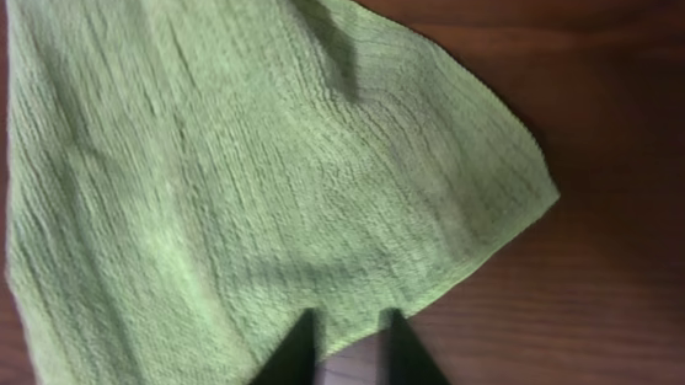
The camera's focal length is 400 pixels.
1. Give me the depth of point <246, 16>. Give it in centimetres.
Point <246, 16> sits about 19.5 cm away.
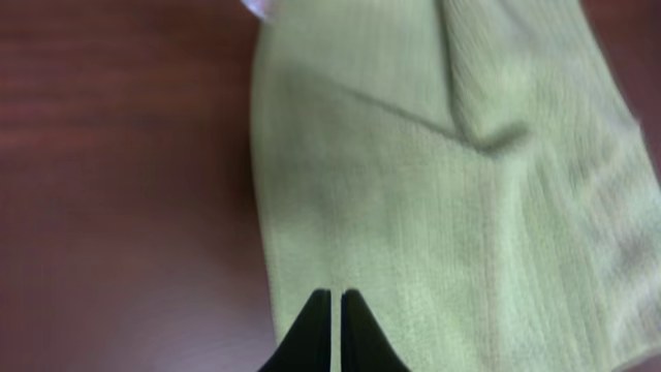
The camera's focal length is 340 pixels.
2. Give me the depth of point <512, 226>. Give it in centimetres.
Point <512, 226> sits about 21.2 cm away.
